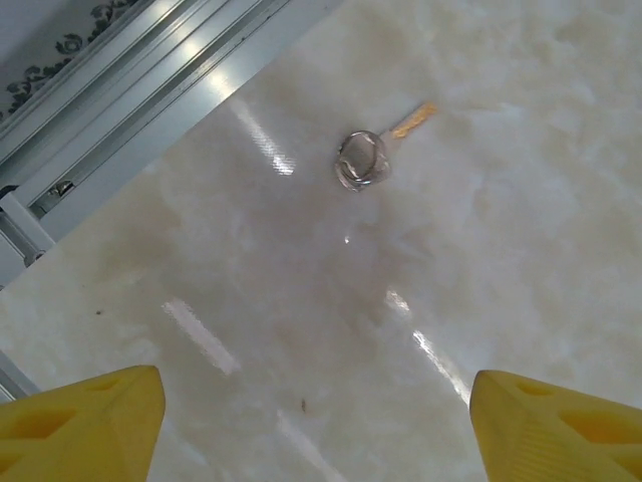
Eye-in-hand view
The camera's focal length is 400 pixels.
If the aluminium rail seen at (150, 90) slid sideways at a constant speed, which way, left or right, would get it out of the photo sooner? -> Left
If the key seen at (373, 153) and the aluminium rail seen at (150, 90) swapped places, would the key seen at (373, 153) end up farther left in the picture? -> Yes
